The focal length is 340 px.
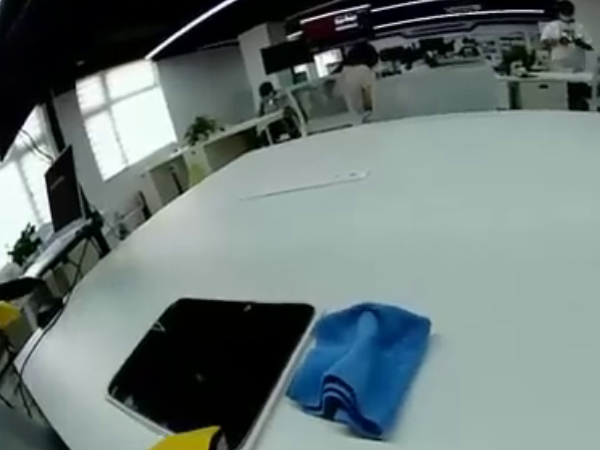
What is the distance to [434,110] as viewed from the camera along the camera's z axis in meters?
1.110

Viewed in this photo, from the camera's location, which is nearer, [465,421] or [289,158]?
[465,421]

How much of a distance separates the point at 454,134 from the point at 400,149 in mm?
138

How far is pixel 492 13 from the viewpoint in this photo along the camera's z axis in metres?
3.872

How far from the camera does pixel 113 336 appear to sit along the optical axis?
40.8 centimetres

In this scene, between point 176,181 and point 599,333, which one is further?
point 176,181

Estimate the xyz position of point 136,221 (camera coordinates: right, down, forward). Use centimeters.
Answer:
(-261.7, -15.9, 494.1)

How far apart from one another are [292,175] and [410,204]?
1.226 ft

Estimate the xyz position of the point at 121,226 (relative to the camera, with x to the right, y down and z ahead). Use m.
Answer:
(-2.783, -0.103, 4.736)

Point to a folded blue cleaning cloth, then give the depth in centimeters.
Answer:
(360, 363), 19.1 centimeters

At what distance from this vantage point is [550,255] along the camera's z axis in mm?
249

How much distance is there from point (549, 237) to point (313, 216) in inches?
12.50

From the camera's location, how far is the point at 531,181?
0.393 meters

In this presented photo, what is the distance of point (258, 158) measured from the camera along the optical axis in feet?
3.624

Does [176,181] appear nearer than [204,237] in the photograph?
No

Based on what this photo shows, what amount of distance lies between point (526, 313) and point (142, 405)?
340 mm

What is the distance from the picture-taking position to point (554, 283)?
218mm

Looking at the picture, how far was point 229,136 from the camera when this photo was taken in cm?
457.1

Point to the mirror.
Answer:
(210, 360)
